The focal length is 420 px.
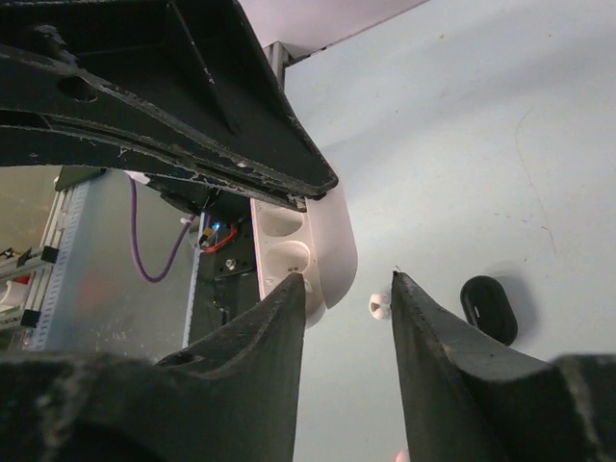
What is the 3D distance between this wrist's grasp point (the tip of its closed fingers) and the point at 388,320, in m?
0.287

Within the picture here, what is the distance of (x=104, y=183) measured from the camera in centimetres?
85.1

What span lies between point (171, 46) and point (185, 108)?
2.5 cm

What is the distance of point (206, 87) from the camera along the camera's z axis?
141mm

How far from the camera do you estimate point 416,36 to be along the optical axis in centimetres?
54.8

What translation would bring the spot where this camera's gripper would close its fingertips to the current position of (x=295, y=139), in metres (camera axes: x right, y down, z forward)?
(-0.019, -0.051, 0.005)

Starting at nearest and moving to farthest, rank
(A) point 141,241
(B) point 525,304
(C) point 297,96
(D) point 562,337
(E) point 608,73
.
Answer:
(D) point 562,337 → (B) point 525,304 → (E) point 608,73 → (C) point 297,96 → (A) point 141,241

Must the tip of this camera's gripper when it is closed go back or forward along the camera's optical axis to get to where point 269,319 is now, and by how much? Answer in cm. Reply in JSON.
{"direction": "back", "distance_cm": 5.0}

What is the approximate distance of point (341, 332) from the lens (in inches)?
17.37

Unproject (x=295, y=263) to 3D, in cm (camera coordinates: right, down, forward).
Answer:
(-0.4, 1.2, 15.7)

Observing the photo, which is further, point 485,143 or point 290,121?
point 485,143

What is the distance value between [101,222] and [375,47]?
1.888 ft

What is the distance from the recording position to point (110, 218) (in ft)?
2.582

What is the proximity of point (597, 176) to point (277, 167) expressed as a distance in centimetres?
34.9

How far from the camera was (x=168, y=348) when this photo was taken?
572mm

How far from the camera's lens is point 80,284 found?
2.479 ft

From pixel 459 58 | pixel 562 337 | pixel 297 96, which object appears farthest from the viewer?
pixel 297 96

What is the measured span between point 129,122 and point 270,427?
98mm

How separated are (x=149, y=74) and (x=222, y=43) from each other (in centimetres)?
3.3

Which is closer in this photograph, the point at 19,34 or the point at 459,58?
the point at 19,34

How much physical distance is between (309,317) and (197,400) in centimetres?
9.9

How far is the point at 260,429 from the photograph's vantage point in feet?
0.247

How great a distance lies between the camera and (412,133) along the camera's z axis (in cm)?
48.9

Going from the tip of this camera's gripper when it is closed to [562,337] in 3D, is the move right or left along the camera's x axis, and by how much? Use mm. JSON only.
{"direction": "right", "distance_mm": 197}

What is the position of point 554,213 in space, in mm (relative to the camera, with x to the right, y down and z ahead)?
(230, -17, 364)

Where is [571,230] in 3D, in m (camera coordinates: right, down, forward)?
(0.238, 0.000, 0.350)

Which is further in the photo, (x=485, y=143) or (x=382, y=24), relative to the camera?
(x=382, y=24)
